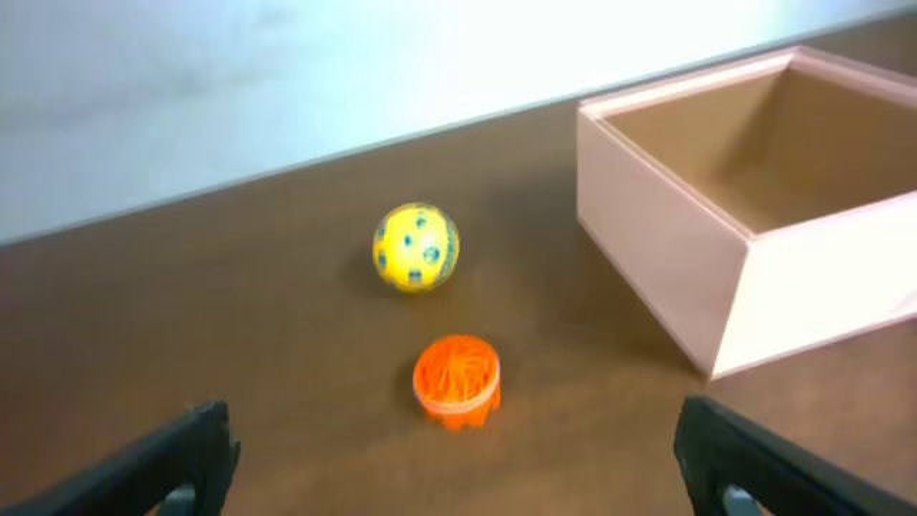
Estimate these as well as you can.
**If a scanner read this picture from top to bottom, which of the orange ribbed toy or the yellow ball would get scanned first? Format: JSON**
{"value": "the yellow ball"}

**If you read the image row by row starting at the bottom edge, which of the orange ribbed toy or the yellow ball comes up first? Format: JSON**
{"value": "the orange ribbed toy"}

